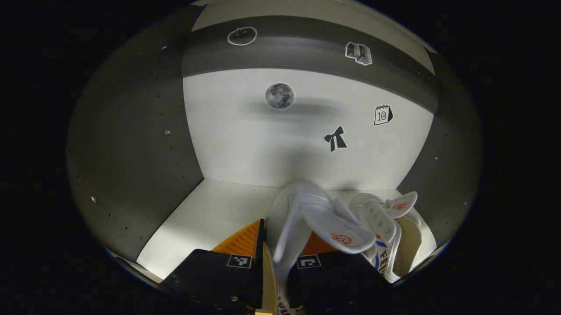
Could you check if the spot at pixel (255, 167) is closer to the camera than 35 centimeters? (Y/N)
Y
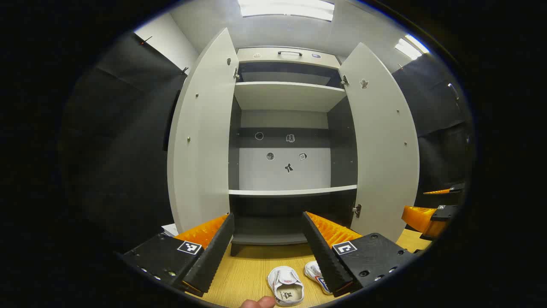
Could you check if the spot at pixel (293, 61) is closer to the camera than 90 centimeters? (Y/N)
Y
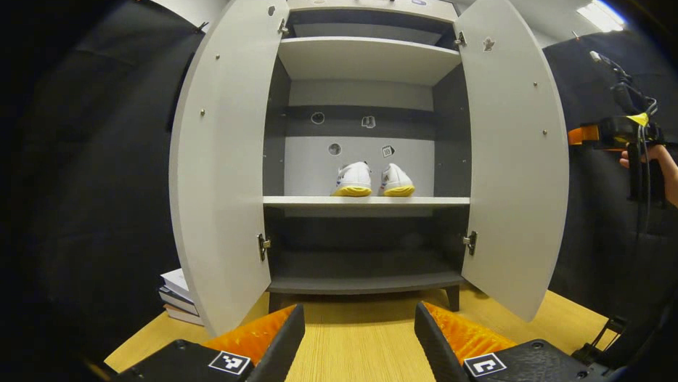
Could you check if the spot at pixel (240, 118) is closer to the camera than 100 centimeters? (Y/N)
Y
